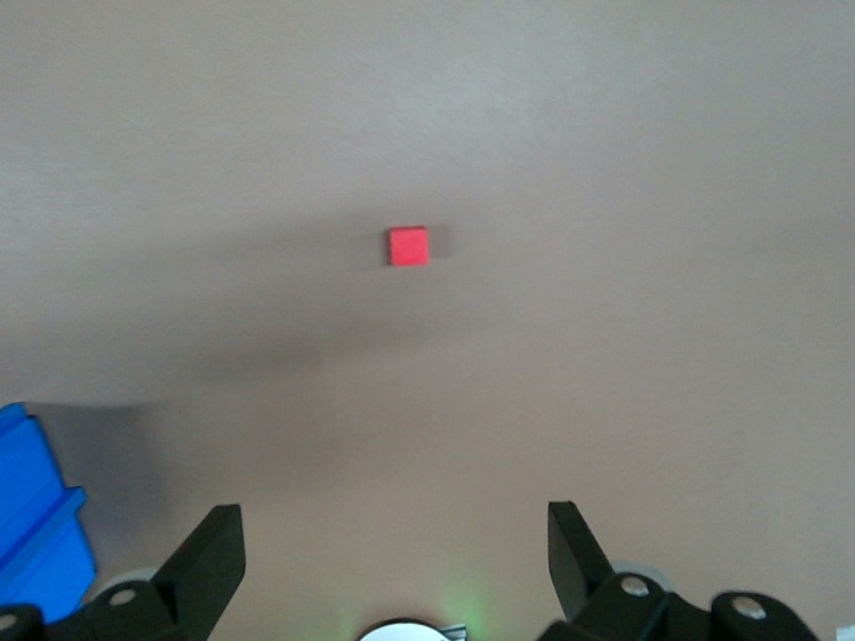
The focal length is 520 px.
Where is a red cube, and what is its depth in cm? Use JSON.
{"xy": [408, 241], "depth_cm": 52.2}
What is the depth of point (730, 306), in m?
0.586
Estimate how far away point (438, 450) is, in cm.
62.2
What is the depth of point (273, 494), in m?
0.627
